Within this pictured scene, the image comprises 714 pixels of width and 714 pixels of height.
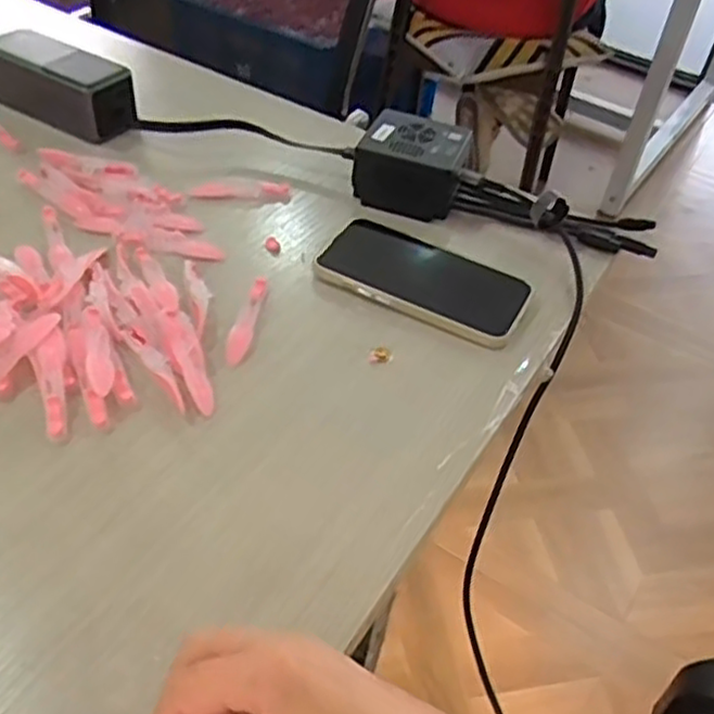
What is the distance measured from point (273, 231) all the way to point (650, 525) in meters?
1.00

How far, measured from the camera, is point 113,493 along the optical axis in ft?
1.32

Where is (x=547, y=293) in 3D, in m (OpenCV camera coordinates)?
(0.138, -0.046, 0.552)

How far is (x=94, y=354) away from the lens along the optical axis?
44.6 centimetres

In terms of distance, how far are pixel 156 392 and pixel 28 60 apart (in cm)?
36.2

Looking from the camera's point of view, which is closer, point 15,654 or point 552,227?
point 15,654

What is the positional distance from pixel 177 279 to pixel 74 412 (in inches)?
4.69

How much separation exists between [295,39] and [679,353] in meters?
1.06

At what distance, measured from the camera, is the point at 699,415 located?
149.9 centimetres

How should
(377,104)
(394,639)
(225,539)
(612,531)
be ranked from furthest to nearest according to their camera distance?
1. (377,104)
2. (612,531)
3. (394,639)
4. (225,539)

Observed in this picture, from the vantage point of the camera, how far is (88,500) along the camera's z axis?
0.40 metres

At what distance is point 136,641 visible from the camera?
0.34 m

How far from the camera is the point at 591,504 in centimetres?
131.0

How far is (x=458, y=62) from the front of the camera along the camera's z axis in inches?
58.24

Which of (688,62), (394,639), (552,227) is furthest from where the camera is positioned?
(688,62)

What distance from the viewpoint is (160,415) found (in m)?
0.43

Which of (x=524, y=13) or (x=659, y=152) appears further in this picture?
(x=659, y=152)

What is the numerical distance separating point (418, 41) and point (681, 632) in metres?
1.20

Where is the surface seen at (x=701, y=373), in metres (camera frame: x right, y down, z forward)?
(0.726, 0.035, 1.591)

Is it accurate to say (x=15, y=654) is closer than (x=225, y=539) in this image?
Yes

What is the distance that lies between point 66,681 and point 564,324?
0.37 metres

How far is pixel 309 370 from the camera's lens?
1.568ft

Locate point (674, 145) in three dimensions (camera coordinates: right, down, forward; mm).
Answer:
(939, -624, 2246)
